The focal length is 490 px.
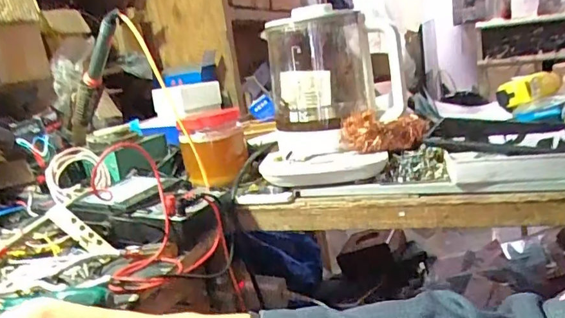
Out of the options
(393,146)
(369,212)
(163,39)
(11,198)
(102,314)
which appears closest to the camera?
(102,314)

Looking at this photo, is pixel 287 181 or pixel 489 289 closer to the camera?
pixel 287 181

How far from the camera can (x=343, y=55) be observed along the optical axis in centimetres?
81.0

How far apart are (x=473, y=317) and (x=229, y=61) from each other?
3.147 ft

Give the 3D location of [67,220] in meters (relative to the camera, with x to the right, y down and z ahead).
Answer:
(-0.250, 0.072, 0.575)

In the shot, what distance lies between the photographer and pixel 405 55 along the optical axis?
2.605m

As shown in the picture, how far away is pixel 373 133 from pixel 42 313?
0.455m

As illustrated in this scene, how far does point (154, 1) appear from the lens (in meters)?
1.150

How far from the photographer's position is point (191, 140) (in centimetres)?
68.5

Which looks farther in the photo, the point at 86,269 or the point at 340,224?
the point at 340,224

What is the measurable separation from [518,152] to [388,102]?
0.254 metres

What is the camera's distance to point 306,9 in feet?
2.247

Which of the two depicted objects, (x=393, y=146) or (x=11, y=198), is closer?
(x=393, y=146)

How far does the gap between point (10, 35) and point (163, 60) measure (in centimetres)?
50.4

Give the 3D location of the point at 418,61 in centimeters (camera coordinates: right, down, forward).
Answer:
(77.1, -55.2, 280.3)

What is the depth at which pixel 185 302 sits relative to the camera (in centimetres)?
59.8

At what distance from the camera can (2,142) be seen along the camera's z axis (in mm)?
746

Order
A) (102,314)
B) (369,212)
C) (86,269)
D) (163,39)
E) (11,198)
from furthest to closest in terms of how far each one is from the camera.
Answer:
1. (163,39)
2. (11,198)
3. (369,212)
4. (86,269)
5. (102,314)

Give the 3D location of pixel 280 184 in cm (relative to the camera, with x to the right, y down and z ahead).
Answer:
(-0.2, 3.2, 62.8)

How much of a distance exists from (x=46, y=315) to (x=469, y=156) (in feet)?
1.492

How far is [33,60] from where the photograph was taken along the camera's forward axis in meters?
0.814

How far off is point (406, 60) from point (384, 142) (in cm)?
211.0

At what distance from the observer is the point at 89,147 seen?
0.750 meters
